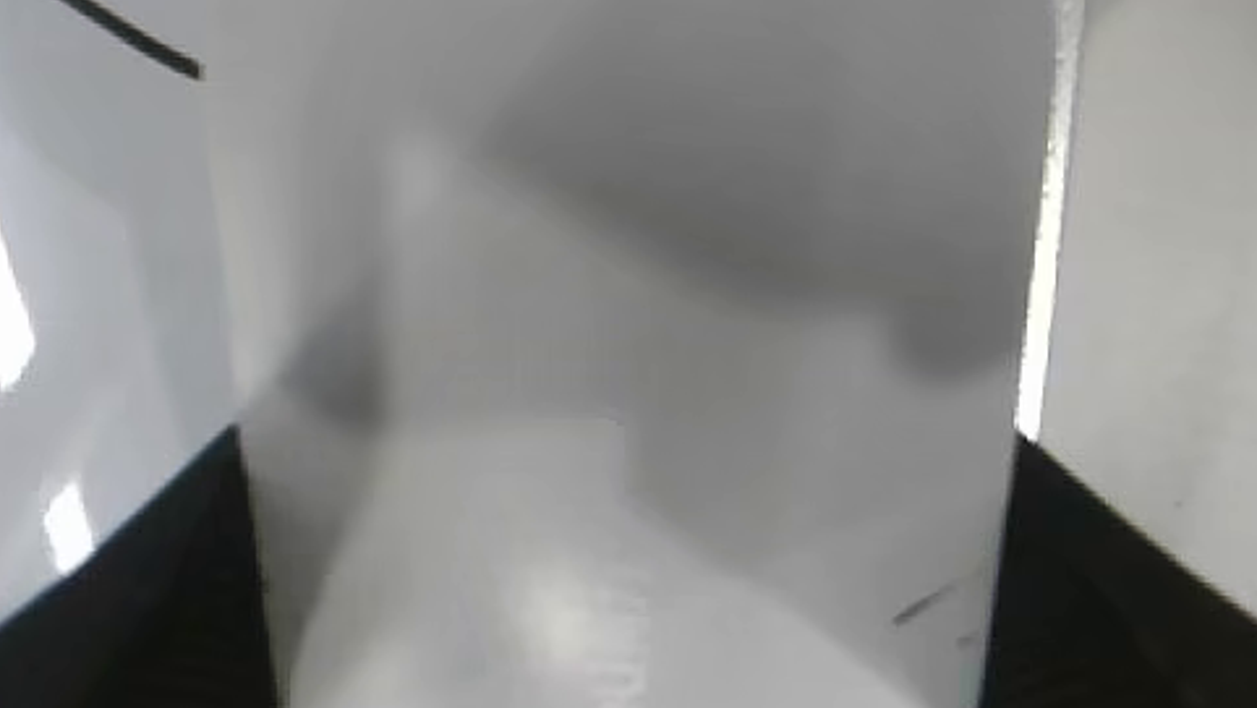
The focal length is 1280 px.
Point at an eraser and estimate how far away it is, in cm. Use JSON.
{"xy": [625, 338], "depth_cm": 9.3}
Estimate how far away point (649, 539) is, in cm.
9.8
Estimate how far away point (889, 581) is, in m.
0.100
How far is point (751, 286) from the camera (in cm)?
9.2
